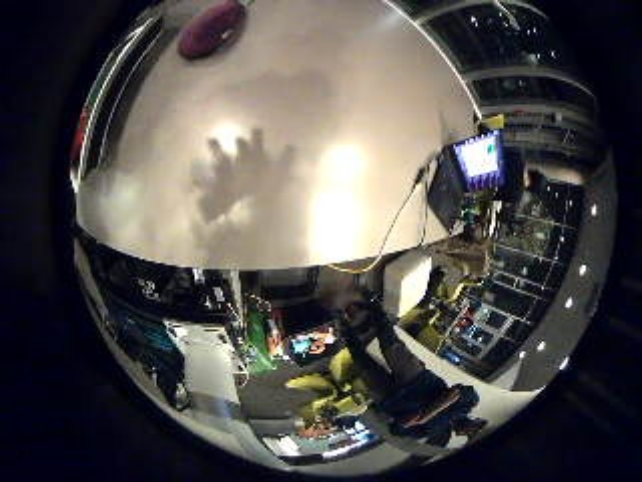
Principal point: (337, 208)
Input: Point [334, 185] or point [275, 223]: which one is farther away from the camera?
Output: Point [334, 185]
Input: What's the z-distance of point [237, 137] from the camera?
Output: 197mm
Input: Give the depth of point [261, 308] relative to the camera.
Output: 912mm
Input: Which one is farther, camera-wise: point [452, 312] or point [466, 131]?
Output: Point [452, 312]
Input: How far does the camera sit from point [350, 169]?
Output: 311mm
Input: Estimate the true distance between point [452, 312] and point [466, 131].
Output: 3637mm
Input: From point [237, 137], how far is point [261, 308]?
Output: 1233mm
